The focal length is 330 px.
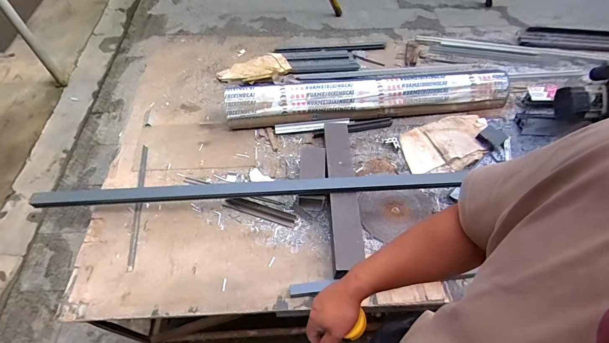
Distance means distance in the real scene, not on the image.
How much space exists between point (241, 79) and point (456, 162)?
897 millimetres

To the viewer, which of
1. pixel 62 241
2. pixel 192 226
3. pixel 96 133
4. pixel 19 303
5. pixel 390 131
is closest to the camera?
pixel 192 226

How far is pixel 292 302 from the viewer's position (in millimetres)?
864

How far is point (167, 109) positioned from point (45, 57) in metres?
1.651

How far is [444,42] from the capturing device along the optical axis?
1.572m

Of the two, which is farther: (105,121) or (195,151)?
(105,121)

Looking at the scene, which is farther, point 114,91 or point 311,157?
point 114,91

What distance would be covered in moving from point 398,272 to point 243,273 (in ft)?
1.654

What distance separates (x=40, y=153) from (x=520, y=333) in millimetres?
2459

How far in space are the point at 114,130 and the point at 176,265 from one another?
167.0cm

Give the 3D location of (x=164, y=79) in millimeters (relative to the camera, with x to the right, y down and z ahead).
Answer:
(-579, -379, 1365)

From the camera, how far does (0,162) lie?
1.937m

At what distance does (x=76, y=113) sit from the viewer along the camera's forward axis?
7.227 feet

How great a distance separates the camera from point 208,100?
4.300 feet

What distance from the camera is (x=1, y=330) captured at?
1.448m

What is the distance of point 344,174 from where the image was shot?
3.444ft

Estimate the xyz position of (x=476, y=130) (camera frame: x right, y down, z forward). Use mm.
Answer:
(652, -155, 1253)

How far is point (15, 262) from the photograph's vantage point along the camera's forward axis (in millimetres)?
1617

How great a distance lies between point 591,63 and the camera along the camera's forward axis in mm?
1528

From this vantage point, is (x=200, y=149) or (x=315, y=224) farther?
(x=200, y=149)

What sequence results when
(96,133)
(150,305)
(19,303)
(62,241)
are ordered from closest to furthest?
(150,305) → (19,303) → (62,241) → (96,133)

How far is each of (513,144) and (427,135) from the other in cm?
32.2

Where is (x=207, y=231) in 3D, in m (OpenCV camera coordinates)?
(-0.290, 0.181, 0.991)
